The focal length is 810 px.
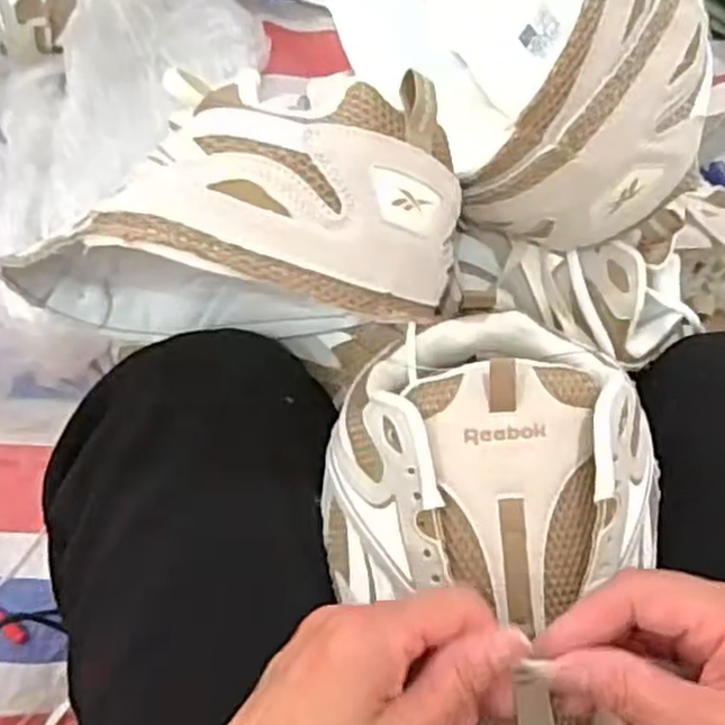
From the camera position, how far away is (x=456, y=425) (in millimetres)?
337

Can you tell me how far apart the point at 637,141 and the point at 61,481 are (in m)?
0.324

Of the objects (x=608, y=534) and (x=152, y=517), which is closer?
(x=608, y=534)

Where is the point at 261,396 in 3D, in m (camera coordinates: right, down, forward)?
(-0.047, 0.016, 0.406)

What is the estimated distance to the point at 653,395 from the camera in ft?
1.428

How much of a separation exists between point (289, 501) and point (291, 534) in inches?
0.60

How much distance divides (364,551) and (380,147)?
177 millimetres

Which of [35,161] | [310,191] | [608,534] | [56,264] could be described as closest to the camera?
[310,191]

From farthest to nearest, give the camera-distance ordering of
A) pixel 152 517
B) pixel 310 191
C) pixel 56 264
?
pixel 56 264, pixel 152 517, pixel 310 191

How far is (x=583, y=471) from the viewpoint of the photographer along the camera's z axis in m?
0.334

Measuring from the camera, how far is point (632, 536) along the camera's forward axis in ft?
1.127

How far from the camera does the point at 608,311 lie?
15.78 inches

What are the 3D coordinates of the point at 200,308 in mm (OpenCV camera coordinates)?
(-89, -31, 473)

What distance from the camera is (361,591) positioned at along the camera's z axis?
368mm

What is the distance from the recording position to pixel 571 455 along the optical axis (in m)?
0.335

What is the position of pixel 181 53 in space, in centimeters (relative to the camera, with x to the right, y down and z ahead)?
(-15.2, -26.8, 72.4)

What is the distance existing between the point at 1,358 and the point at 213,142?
56.0 cm

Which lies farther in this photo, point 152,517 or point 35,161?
point 35,161

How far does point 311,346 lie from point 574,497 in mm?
185

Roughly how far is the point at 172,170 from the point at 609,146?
0.566ft

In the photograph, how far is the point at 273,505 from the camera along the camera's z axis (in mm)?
387

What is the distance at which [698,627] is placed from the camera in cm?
25.8
